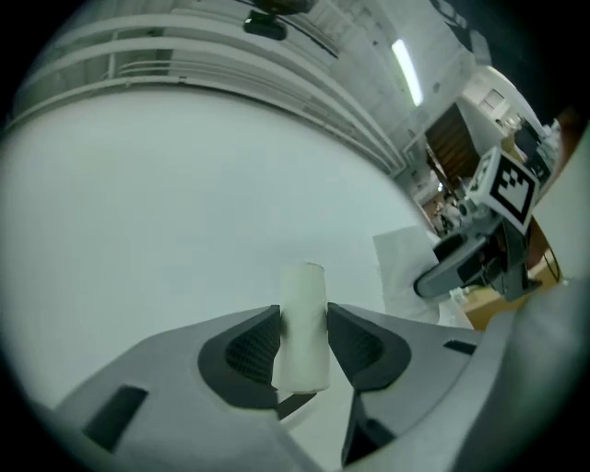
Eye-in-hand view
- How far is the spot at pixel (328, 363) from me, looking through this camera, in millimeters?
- Around 98mm.
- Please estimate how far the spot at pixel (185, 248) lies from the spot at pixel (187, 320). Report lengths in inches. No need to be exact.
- Around 4in.
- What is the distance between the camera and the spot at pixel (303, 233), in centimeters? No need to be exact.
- Around 35cm.
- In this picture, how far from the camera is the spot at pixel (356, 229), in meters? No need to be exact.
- Around 0.52m.
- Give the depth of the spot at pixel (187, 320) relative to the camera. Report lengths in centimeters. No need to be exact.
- Around 14cm.
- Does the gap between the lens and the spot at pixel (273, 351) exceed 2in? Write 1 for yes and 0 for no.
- 1
